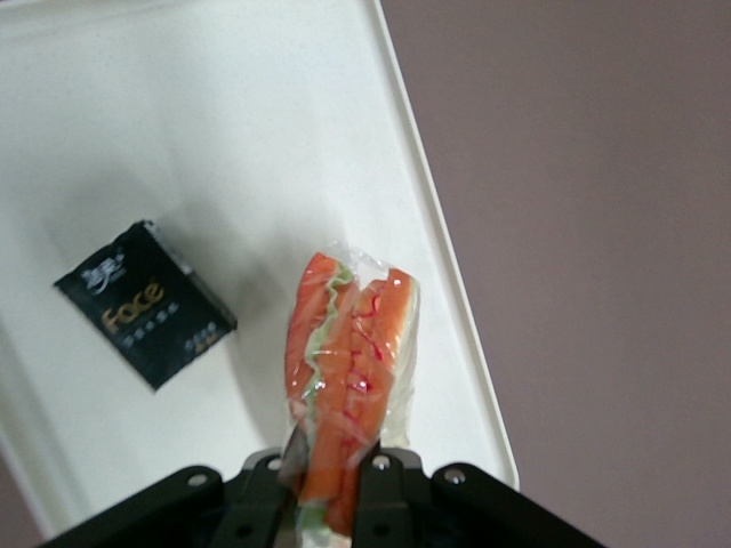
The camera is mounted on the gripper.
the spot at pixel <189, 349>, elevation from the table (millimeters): 27
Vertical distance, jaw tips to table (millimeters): 115
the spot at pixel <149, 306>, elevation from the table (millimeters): 28
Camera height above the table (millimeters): 263
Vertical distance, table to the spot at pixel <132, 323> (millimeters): 28
